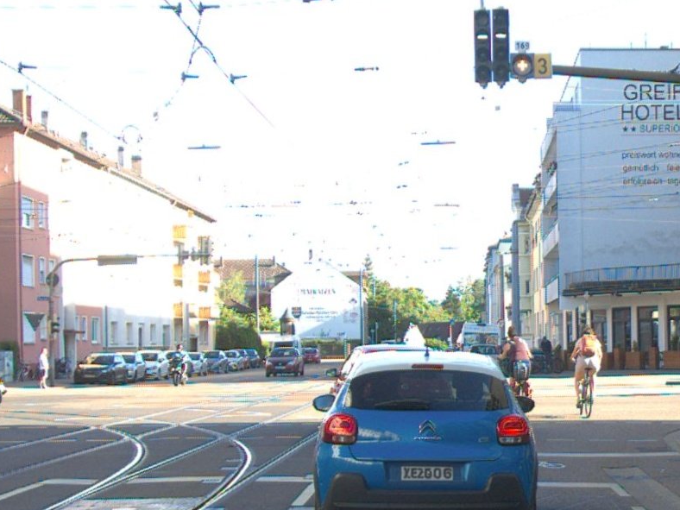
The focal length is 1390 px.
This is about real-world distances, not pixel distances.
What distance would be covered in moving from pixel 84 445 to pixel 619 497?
10.6 m

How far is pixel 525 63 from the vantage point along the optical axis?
21.8 m

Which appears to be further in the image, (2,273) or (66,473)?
(2,273)

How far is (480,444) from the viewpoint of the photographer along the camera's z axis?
32.7 feet

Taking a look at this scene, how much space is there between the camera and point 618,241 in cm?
7164

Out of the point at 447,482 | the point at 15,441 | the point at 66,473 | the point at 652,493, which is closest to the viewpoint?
the point at 447,482

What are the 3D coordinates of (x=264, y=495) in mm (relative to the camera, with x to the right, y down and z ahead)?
(-763, 2348, 14430)

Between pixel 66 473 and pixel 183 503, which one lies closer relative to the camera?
pixel 183 503

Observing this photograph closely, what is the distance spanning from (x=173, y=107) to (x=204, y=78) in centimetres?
2968

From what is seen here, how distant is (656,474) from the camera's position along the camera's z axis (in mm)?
16827

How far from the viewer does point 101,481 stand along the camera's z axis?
53.9ft

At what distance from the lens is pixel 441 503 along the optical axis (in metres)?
9.78

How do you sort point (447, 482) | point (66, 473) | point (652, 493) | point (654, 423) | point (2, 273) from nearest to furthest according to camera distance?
1. point (447, 482)
2. point (652, 493)
3. point (66, 473)
4. point (654, 423)
5. point (2, 273)

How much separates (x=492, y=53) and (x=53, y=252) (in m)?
57.9

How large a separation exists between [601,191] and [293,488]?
193 ft

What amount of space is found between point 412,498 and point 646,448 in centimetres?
1178

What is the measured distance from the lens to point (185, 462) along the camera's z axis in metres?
18.7

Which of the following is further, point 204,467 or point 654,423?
point 654,423

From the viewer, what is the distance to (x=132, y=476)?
55.9ft

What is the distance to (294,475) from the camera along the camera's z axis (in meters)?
16.6

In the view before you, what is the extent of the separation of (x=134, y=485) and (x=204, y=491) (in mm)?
1373

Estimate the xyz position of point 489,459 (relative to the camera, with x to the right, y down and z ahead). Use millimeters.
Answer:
(1062, 1392, 9883)

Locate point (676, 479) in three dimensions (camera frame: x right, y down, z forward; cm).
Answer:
(395, 253, 1604)
